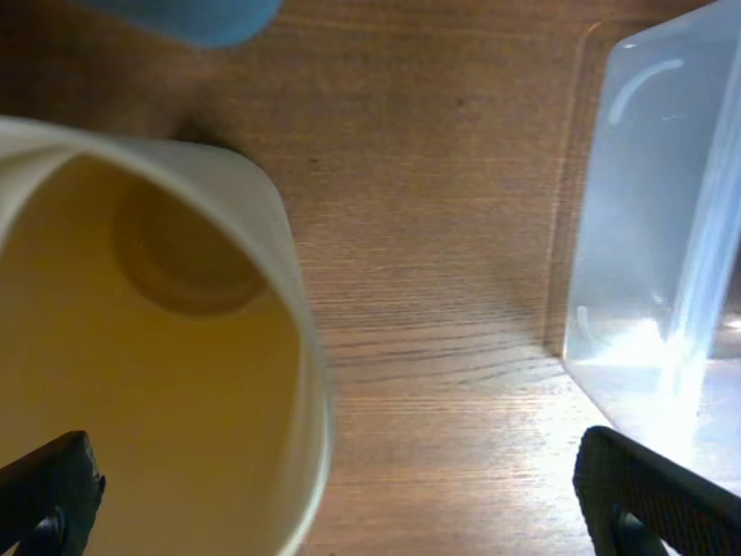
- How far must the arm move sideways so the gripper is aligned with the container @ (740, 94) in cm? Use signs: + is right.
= 10.8
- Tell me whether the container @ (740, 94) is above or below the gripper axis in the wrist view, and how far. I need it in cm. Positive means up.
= 5.8
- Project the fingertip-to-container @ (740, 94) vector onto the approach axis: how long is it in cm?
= 7.2
